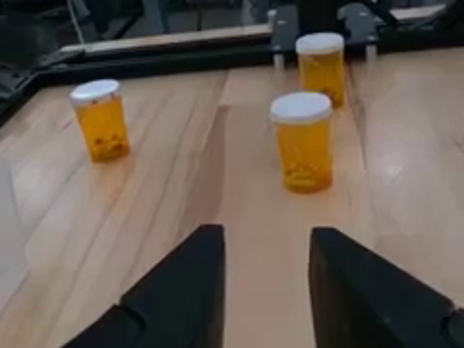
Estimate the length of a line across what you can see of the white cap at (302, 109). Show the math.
Physical size ~ 4.4 cm
Edge pixels: (271, 109), (331, 109)
Size in pixels = 331 - 271 = 60 px
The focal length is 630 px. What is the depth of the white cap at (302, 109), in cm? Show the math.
Distance = focal length * physical size / size in pixels = 630 * 4.4 / 60 = 46.2 cm
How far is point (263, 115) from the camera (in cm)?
62.8
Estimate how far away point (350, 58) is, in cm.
74.0
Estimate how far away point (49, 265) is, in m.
0.437
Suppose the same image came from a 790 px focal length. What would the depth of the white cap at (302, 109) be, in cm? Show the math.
Distance = focal length * physical size / size in pixels = 790 * 4.4 / 60 = 57.9 cm
